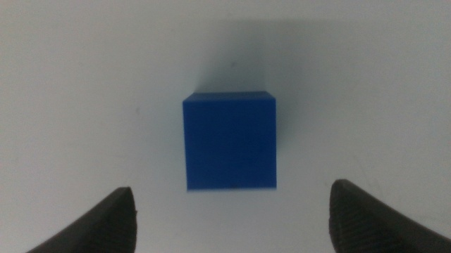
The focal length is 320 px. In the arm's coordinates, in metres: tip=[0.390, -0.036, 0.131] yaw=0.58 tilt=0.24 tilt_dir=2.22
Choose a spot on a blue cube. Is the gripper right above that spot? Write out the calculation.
Blue cube: at (230, 140)
Spot straight below the gripper: (237, 166)
Offset right in the picture ≈ -0.003 m
Offset up in the picture ≈ 0.014 m
Picture right, in the arm's axes = (cos(yaw), sin(yaw)) = (cos(0.58), sin(0.58)) = (0.836, 0.548)
Picture up, in the arm's axes = (-sin(yaw), cos(yaw)) = (-0.548, 0.836)
Move = offset right * picture right + offset up * picture up = -0.003 * (0.836, 0.548) + 0.014 * (-0.548, 0.836) = (-0.010, 0.010) m
Target = tip + move = (0.390, -0.036) + (-0.010, 0.010) = (0.380, -0.026) m
Length of the move = sqrt((-0.010)^2 + 0.010^2) = 0.014 m
Lined up (within 0.02 m)? 0.014 < 0.02, so yes
